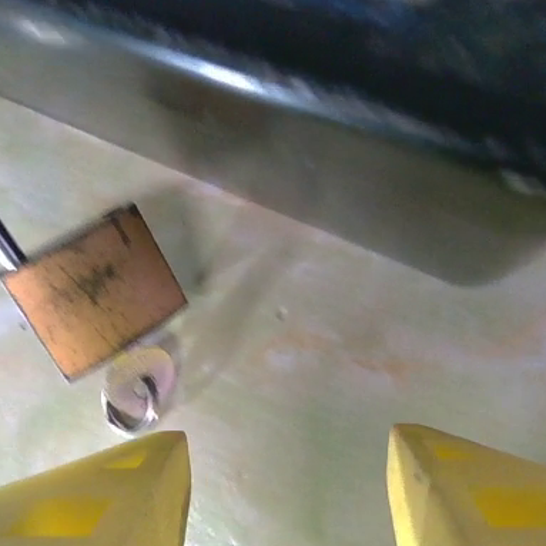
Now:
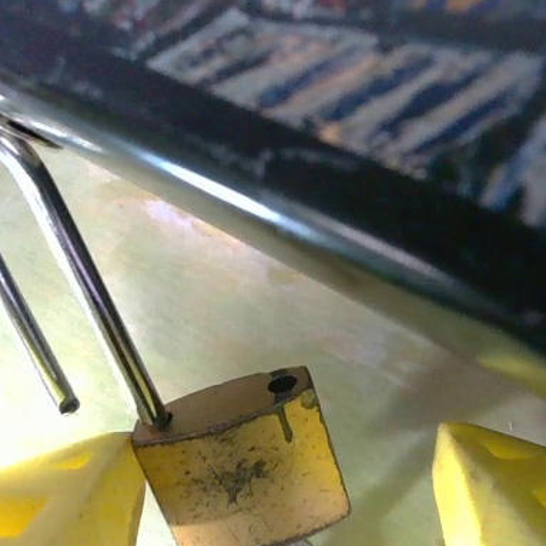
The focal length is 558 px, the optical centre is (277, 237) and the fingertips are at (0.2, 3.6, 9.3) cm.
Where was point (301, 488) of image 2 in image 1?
[145, 283]
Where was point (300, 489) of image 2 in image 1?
[144, 284]
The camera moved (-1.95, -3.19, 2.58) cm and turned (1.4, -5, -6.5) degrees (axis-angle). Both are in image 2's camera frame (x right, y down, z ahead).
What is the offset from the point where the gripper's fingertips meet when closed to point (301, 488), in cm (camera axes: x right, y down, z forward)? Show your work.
In image 1: (145, 283)
Lens distortion: small
Corrected for the turn = (145, 283) rotated by (-1.4, 5, 6.5) degrees = (190, 284)
Parallax in y = 284 - 488 = -204 px
Pixels from centre = 284 - 237 = 47 px
Depth = (focal length * move down - pixels from centre * move ahead) / parallax = (558 * (-3.19) - 47 * 2.58) / (-204) = (-1780.02 - 121.26) / (-204) = -1901.28 / (-204) = 9.3 cm
Right of the camera = (x - centre x) * depth / focal length = (301 - 277) * 9.3 / 558 = 0.4 cm
Down from the camera = (y - centre y) * depth / focal length = (488 - 237) * 9.3 / 558 = 4.2 cm
Offset = (right, down, depth) - fingertips = (0.4, 4.2, 9.3) - (0.2, 3.6, 9.3) = (0.2, 0.6, 0.0) cm
Is that point where the fingertips would close? yes
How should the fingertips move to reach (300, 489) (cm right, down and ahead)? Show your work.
In image 1: (144, 284)
Lens distortion: small
Corrected for the turn = (144, 284) rotated by (-1.4, 5, 6.5) degrees = (189, 284)
Parallax in y = 284 - 489 = -205 px
Pixels from centre = 284 - 237 = 47 px
Depth = (focal length * move down - pixels from centre * move ahead) / parallax = (558 * (-3.19) - 47 * 2.58) / (-205) = (-1780.02 - 121.26) / (-205) = -1901.28 / (-205) = 9.3 cm
Right of the camera = (x - centre x) * depth / focal length = (300 - 277) * 9.3 / 558 = 0.4 cm
Down from the camera = (y - centre y) * depth / focal length = (489 - 237) * 9.3 / 558 = 4.2 cm
Offset = (right, down, depth) - fingertips = (0.4, 4.2, 9.3) - (0.2, 3.6, 9.3) = (0.2, 0.6, 0.0) cm
Is that point where the fingertips would close? yes
